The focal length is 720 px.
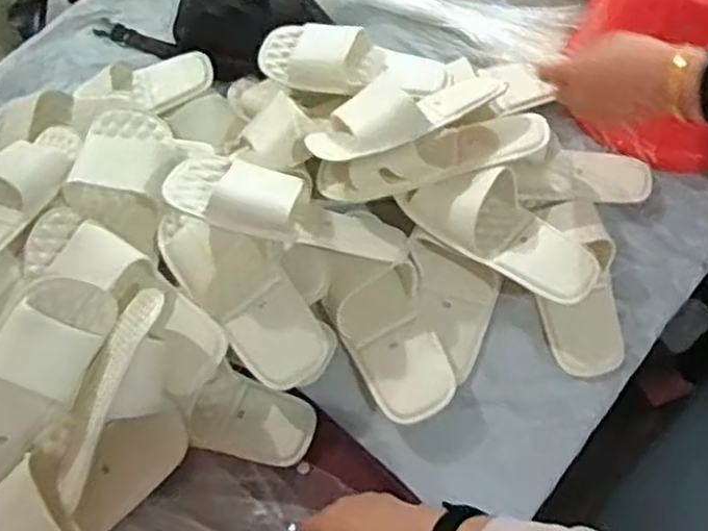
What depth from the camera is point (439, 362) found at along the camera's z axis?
0.78m

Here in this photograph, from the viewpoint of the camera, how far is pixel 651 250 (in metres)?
0.84

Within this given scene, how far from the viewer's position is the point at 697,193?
860mm

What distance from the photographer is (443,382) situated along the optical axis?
0.77 metres

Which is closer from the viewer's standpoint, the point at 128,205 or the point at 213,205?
the point at 213,205

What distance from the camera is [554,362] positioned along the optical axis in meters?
0.80

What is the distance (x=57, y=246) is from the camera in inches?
32.38

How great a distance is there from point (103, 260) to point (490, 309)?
43.3 cm

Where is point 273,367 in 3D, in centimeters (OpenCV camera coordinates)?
(-8.4, 10.6, 77.2)

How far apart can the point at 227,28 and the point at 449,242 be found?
17.79 inches

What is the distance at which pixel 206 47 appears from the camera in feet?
3.29

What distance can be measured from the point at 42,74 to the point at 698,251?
909 mm

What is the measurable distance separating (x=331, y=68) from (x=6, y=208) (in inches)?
16.08

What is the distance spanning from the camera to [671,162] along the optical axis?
0.89m

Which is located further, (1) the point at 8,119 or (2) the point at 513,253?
(1) the point at 8,119

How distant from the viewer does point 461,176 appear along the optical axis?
2.624ft

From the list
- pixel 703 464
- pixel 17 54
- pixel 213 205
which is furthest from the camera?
pixel 17 54

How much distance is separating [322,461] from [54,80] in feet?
2.15

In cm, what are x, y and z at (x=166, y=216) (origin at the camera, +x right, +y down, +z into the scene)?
(-21.4, -5.8, 84.2)

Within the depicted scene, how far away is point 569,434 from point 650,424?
18.75 inches

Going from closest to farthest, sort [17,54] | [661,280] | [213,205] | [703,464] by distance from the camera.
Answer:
1. [213,205]
2. [661,280]
3. [703,464]
4. [17,54]

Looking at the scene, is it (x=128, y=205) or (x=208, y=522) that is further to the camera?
(x=128, y=205)

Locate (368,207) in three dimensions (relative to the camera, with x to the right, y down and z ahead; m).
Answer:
(0.019, -0.074, 0.904)
